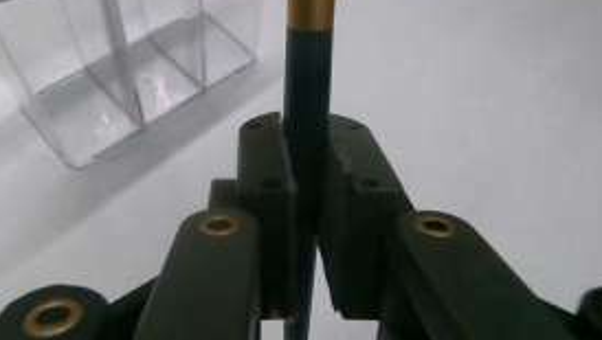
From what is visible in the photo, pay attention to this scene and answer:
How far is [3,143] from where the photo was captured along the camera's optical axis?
0.779 feet

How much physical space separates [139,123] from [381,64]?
0.497 feet

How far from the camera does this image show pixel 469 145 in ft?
0.909

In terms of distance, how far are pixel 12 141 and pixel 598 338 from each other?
0.261 m

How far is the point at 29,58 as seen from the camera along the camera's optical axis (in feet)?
0.566

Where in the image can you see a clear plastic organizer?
[104,36]

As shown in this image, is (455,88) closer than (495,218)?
No

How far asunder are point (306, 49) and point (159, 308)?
0.187 feet

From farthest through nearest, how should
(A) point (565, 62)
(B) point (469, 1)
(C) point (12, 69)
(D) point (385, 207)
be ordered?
(B) point (469, 1)
(A) point (565, 62)
(C) point (12, 69)
(D) point (385, 207)

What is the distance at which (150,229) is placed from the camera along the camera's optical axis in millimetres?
223

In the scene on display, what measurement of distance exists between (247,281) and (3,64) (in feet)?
0.620

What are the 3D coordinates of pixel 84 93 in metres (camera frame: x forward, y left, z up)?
(0.204, 0.094, 0.033)

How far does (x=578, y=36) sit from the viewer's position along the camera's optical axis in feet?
1.133

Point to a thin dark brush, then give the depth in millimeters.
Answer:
(310, 102), 99 millimeters

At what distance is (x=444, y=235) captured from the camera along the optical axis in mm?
78

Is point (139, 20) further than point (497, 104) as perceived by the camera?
No

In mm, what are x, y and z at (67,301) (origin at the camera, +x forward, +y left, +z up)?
(63, 33, -18)

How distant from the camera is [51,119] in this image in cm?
20.3

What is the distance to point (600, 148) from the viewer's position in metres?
0.290
